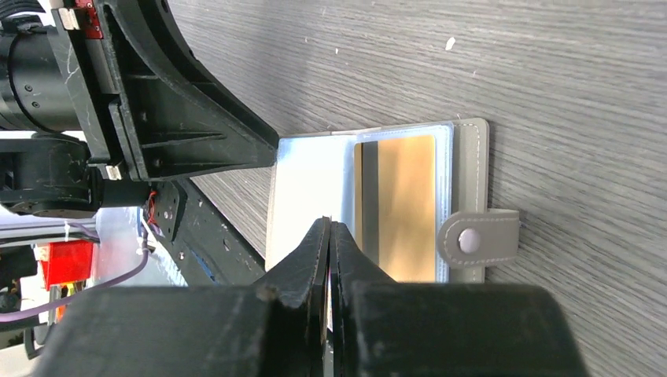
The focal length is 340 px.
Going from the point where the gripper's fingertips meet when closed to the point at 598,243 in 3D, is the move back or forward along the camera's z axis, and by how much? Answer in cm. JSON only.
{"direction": "back", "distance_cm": 2.1}

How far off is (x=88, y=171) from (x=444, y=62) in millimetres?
397

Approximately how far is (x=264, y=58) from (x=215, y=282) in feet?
0.71

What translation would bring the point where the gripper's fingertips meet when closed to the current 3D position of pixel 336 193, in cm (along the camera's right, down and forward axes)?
(0.4, -1.4, 6.2)

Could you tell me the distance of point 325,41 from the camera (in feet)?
0.76

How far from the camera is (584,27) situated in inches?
5.14

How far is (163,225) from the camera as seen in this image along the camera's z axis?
1.372 ft

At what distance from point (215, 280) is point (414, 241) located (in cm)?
24.3

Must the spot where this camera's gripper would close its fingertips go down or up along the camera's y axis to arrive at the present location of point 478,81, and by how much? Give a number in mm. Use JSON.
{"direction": "up", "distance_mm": 68}

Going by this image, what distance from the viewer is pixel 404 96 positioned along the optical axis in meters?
0.19

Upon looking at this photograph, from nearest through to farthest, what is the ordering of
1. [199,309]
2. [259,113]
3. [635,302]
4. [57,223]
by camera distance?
[199,309], [635,302], [259,113], [57,223]

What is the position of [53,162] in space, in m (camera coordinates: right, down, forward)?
(-0.293, -0.028, 0.349)

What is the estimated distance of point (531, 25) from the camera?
14.3cm

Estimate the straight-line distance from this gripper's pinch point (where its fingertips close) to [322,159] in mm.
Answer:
78

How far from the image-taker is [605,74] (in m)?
0.13

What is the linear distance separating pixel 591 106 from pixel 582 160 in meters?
0.02

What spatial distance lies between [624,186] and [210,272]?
1.109ft

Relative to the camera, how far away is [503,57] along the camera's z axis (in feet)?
0.50

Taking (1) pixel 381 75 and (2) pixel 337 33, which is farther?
(2) pixel 337 33

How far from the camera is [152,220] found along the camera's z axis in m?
0.45

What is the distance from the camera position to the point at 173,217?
397 mm

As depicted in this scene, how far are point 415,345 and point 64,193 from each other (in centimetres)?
43.1

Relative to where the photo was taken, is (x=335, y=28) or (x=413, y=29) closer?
(x=413, y=29)

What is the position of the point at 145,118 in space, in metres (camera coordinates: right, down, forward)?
(-0.111, -0.042, 0.198)

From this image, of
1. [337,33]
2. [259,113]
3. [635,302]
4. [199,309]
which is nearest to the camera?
[199,309]

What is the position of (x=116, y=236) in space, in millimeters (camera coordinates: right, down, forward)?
(-386, 83, 595)

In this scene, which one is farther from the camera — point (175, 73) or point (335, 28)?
point (335, 28)
